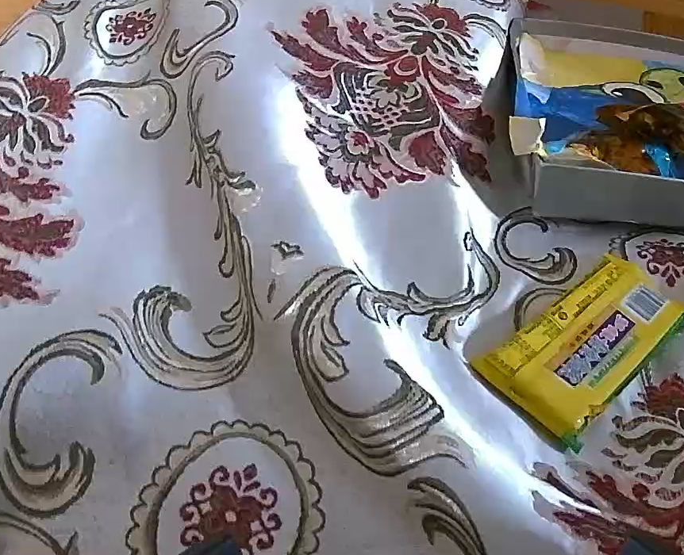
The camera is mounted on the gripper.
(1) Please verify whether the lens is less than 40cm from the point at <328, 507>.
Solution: yes
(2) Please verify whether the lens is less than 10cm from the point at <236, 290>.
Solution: no
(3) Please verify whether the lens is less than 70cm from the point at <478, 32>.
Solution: yes
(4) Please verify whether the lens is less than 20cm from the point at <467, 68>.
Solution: no
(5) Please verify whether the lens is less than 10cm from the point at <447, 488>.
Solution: no
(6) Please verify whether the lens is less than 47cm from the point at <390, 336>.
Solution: yes
